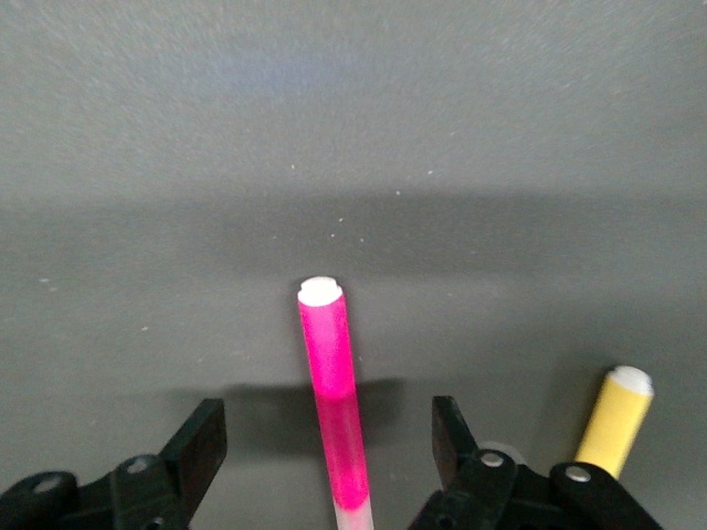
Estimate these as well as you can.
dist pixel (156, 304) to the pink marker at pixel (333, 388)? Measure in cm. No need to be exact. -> ~7 centimeters
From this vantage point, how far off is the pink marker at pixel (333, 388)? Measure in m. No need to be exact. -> ~0.16 meters
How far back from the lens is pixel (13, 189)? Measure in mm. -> ~133 millimeters
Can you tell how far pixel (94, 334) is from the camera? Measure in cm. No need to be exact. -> ~15 centimeters
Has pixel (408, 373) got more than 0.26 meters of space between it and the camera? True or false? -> false
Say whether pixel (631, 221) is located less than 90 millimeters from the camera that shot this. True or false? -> false
